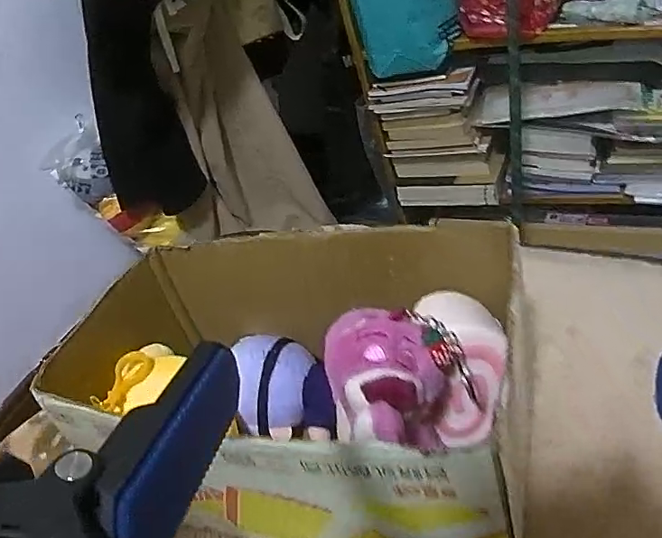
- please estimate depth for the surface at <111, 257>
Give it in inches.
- Maybe 50.8 in.
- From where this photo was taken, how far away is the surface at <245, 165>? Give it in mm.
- About 1128 mm.
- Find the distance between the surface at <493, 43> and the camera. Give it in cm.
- It's roughly 84.9 cm from the lens.
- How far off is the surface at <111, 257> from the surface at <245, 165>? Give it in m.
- About 0.440 m, straight-line.
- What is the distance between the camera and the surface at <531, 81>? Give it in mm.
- Maybe 920 mm.
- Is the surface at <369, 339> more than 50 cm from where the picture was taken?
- Nope
